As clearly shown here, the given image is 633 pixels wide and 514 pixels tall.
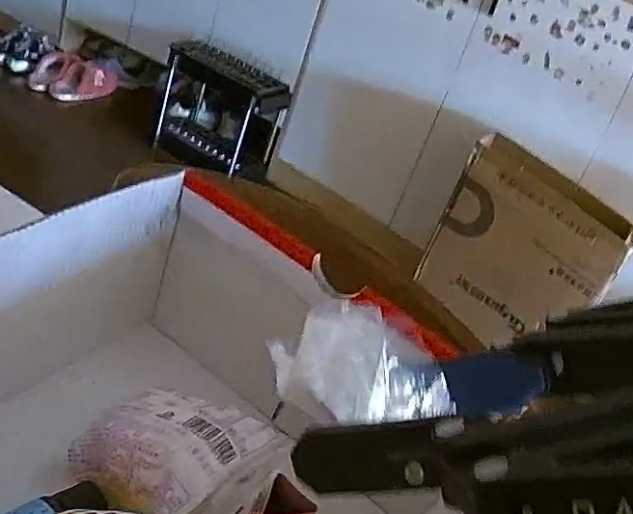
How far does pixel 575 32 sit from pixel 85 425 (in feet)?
5.204

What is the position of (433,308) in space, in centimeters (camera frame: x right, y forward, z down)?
(8.1, 49.5, 3.3)

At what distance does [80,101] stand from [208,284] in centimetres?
211.8

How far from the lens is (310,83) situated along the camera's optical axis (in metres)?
2.017

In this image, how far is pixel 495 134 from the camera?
5.740ft

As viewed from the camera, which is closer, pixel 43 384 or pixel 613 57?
pixel 43 384

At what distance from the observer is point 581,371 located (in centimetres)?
20.1

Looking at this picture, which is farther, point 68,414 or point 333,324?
point 68,414

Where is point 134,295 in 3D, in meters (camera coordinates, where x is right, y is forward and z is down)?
(-0.102, 0.396, 0.021)

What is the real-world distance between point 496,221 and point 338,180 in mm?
542

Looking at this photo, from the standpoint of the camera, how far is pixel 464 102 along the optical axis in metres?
1.798

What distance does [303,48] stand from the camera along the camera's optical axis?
1.988m

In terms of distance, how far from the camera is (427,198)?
193.4cm

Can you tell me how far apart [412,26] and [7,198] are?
151.2 centimetres

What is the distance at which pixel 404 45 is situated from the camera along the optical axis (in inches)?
72.20

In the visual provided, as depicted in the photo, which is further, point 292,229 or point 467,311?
point 467,311

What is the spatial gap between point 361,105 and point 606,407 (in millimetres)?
1870

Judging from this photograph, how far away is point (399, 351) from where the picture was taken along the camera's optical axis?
0.202 m

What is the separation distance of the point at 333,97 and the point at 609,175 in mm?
777

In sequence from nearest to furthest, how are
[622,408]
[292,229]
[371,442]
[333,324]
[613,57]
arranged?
1. [622,408]
2. [371,442]
3. [333,324]
4. [292,229]
5. [613,57]

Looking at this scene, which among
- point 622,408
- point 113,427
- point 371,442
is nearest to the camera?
point 622,408

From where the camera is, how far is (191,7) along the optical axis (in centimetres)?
213.4

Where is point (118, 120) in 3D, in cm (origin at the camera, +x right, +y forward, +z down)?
(-62.5, 227.1, -45.8)
